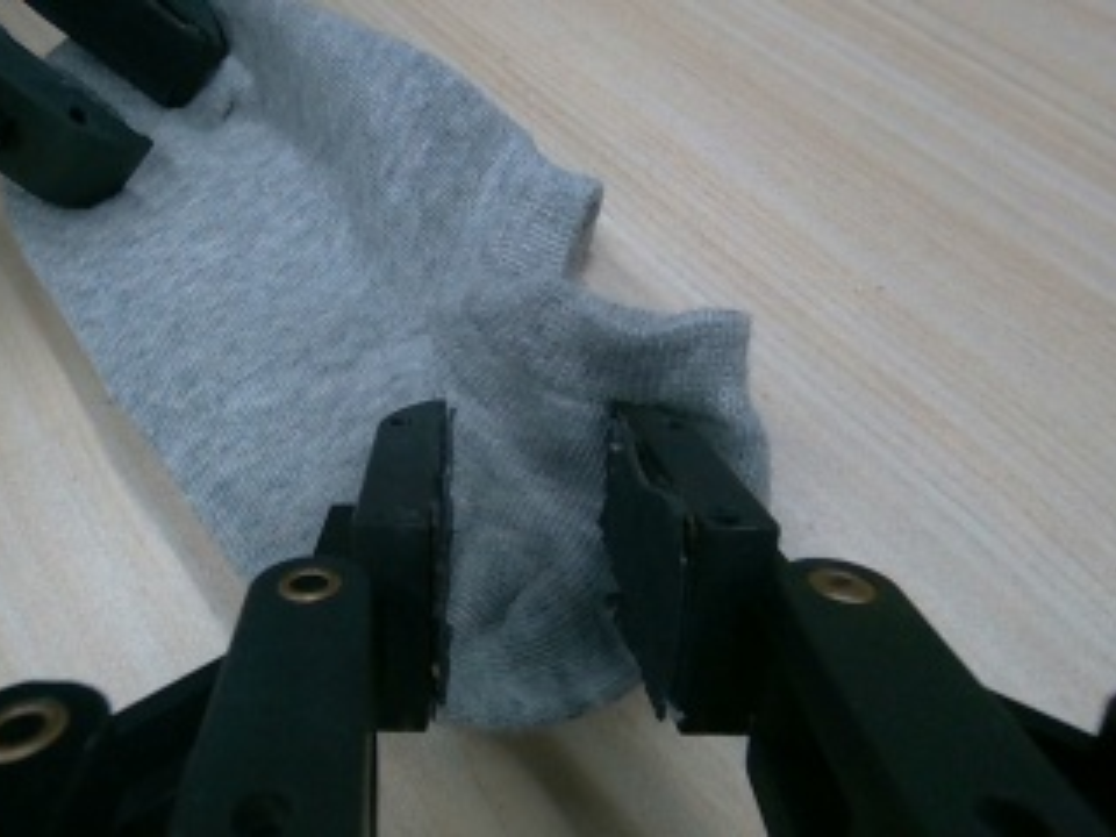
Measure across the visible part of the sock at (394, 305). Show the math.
Actual size ≈ 7.3 cm
Edges: (214, 536), (525, 138)
Apparent size = √((525 − 214)² + (536 − 138)²) = 505 px
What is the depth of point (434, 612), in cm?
7.0
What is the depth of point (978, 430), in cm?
12.1
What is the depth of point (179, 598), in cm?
11.8
